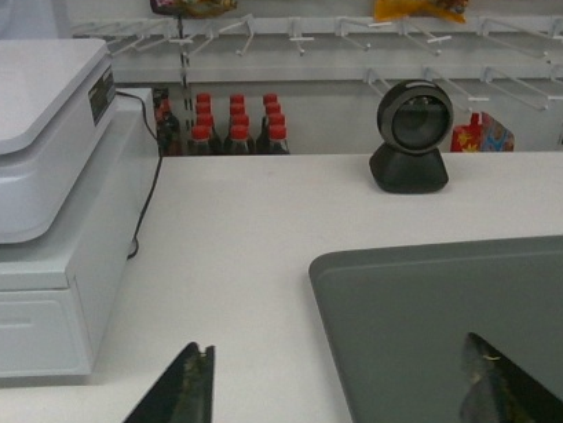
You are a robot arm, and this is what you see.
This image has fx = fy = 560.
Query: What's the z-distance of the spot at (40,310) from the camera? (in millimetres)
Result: about 373 mm
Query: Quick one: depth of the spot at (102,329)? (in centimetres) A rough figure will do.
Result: about 44 cm
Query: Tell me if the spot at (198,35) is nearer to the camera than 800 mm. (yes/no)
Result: no
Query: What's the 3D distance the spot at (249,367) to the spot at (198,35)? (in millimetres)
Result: about 862 mm
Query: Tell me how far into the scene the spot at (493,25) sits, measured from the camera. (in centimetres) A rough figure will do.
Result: about 116 cm
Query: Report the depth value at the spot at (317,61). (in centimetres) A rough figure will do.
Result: about 118 cm
